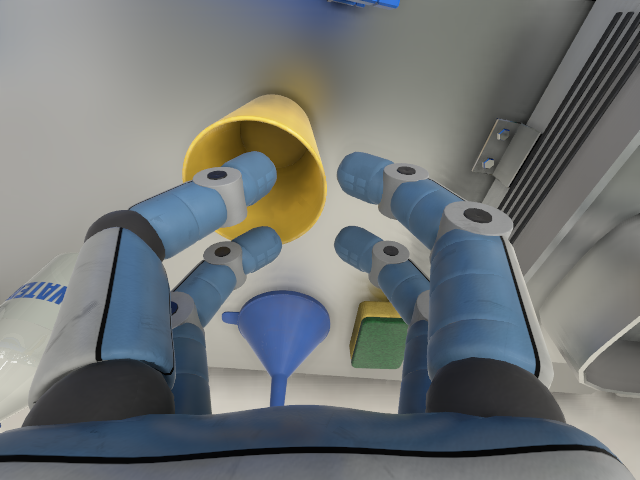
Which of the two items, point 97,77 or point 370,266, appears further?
point 97,77

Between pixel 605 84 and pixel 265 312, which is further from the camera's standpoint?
pixel 265 312

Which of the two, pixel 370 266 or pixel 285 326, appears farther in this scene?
pixel 285 326

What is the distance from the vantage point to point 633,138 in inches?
6.05

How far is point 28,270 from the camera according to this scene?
1.022 feet

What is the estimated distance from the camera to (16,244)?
29.1cm

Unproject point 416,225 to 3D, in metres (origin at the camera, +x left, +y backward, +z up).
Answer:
(-0.030, -0.092, 0.005)

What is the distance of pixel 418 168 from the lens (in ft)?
0.354

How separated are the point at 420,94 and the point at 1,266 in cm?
44.0

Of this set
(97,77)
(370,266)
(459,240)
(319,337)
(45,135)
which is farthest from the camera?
(319,337)

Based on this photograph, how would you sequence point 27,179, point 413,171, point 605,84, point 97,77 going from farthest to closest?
1. point 27,179
2. point 97,77
3. point 605,84
4. point 413,171

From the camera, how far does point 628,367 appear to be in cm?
23.6

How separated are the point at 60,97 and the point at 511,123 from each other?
0.341 metres

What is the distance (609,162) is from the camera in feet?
0.537

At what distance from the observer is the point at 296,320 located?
1.072ft

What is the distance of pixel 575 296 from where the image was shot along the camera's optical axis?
0.204 m

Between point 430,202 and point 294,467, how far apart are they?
0.256 feet

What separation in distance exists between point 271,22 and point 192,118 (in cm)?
8.9

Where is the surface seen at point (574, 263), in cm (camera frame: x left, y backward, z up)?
(-18.0, -20.8, -1.7)

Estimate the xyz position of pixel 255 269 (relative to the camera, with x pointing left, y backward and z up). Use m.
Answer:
(0.030, -0.135, -0.014)

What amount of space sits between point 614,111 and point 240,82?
0.759ft

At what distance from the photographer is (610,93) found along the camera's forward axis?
6.56 inches

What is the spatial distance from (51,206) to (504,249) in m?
0.351
